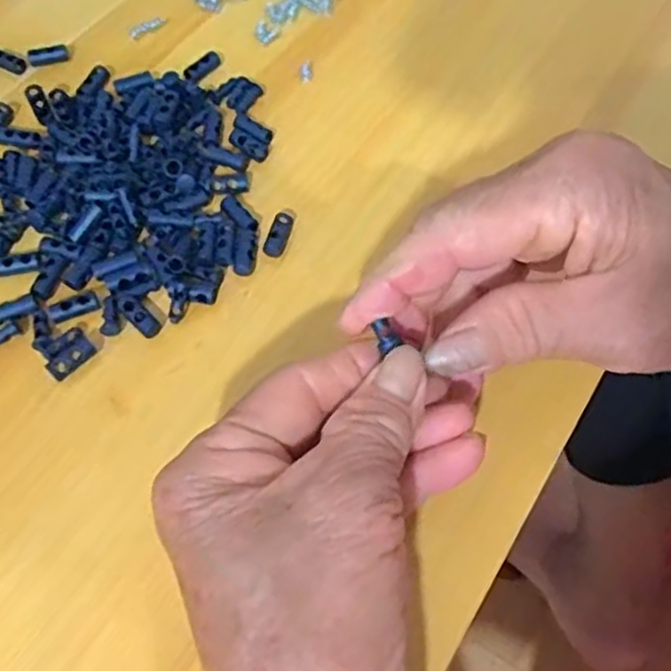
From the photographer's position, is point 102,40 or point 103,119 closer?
point 103,119

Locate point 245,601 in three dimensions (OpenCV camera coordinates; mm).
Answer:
(-21, 62, 166)

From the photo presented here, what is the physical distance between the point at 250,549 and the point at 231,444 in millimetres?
32

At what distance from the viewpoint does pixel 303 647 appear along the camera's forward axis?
15.7cm

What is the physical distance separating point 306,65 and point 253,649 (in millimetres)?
277

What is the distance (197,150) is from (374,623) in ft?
0.74

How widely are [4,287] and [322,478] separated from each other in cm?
17.8

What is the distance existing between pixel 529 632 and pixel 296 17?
1.954ft

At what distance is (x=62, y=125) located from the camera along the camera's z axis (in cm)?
32.4

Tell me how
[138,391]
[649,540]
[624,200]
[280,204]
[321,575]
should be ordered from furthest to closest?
[649,540] → [280,204] → [138,391] → [624,200] → [321,575]

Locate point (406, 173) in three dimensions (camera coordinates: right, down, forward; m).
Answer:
(0.031, -0.071, 0.311)

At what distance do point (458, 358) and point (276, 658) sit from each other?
3.92 inches

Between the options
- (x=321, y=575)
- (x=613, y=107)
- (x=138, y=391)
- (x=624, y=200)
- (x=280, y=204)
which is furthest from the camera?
(x=613, y=107)

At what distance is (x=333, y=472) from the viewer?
0.18 m

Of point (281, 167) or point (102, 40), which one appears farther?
point (102, 40)

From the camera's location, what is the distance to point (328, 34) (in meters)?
0.36

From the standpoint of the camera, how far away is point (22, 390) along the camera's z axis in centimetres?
26.7

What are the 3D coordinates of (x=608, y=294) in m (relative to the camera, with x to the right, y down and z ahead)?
(0.075, -0.011, 0.195)

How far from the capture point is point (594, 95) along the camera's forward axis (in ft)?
1.11

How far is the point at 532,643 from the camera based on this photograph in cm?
68.8

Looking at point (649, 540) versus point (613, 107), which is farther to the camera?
point (649, 540)

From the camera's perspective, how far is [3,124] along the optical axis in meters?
0.33

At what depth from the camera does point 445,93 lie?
1.081 feet
